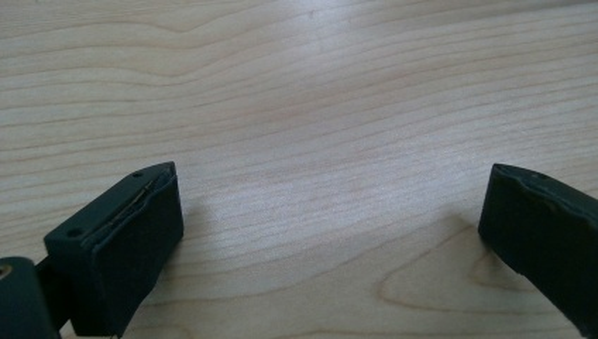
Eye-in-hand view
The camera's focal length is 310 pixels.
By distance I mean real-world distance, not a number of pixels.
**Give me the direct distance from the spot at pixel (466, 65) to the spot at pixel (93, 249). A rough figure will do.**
139 mm

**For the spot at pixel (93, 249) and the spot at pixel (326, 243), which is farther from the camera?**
the spot at pixel (326, 243)

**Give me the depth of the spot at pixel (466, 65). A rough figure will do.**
125 mm

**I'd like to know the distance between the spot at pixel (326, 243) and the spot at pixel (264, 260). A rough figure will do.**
20 mm

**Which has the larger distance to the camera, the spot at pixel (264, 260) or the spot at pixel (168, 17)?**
the spot at pixel (168, 17)

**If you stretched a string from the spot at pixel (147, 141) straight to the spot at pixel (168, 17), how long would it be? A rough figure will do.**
64 mm

